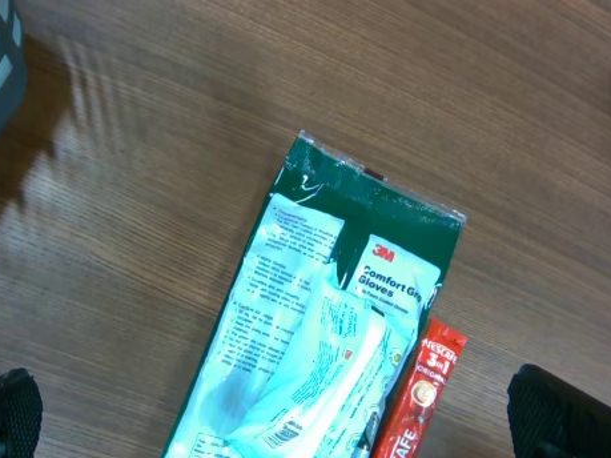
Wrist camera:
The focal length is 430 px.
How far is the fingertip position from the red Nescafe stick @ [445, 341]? About 0.24 m straight-line.
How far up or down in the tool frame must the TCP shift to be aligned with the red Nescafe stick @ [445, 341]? The up/down move of the end effector in its own frame that lines it up with the red Nescafe stick @ [445, 341] is 0.13 m down.
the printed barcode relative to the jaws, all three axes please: Move the gripper 0.00 m right, 0.13 m down and 0.10 m forward.
